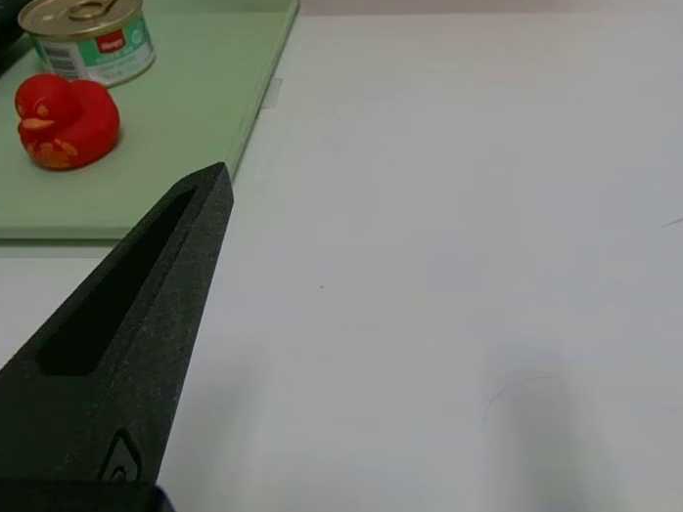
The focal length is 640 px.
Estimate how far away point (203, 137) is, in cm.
32.0
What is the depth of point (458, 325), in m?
0.231
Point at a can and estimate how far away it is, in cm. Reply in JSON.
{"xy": [82, 23], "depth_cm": 33.9}
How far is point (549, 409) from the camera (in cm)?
20.5
